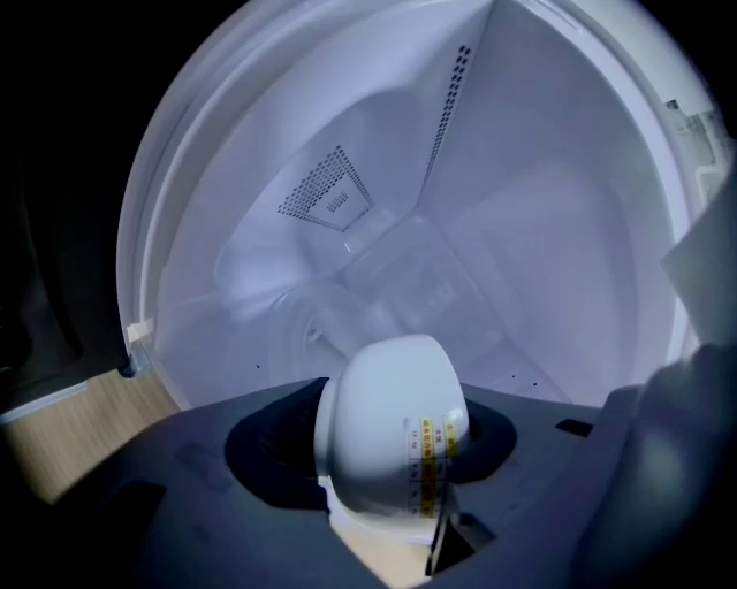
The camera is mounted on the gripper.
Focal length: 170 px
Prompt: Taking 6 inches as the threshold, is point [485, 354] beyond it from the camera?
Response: Yes

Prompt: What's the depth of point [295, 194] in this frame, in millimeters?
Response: 97 millimeters

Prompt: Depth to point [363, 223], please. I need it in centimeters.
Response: 21.8 centimeters

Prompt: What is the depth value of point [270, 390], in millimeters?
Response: 72 millimeters

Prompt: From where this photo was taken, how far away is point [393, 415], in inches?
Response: 2.5 inches

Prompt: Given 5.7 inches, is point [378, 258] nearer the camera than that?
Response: No

